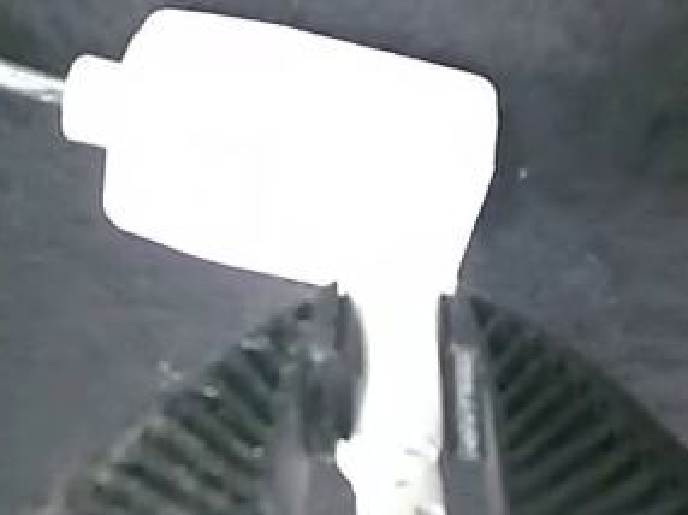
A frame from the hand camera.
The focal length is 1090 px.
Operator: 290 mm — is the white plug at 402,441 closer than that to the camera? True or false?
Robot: true
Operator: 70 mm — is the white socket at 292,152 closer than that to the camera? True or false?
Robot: false
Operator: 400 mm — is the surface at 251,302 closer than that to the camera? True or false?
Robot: true
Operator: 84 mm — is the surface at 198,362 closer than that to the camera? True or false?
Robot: false
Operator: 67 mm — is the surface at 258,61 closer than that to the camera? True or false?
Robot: false
